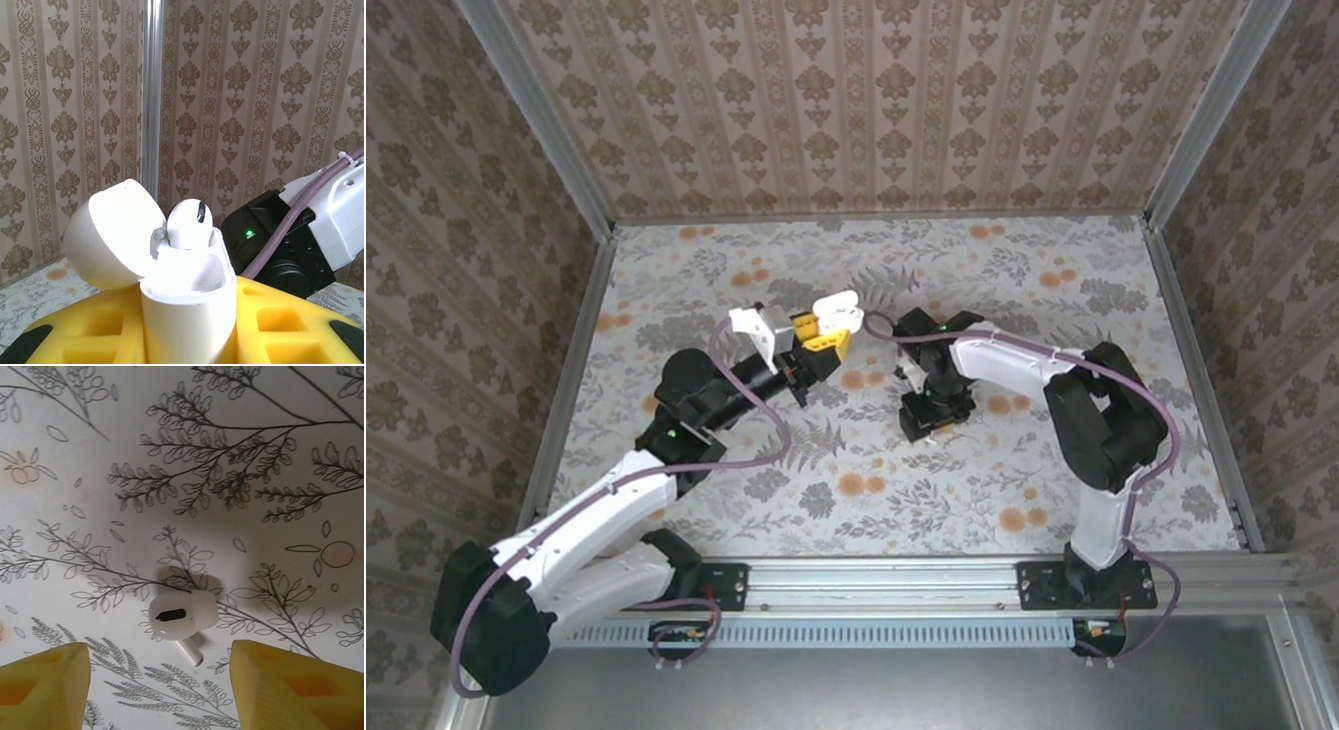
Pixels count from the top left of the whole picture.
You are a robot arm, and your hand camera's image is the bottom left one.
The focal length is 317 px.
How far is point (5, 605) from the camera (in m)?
0.123
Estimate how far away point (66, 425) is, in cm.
8.6
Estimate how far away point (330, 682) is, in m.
0.068
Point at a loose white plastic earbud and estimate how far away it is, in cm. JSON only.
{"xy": [178, 615], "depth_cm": 9.4}
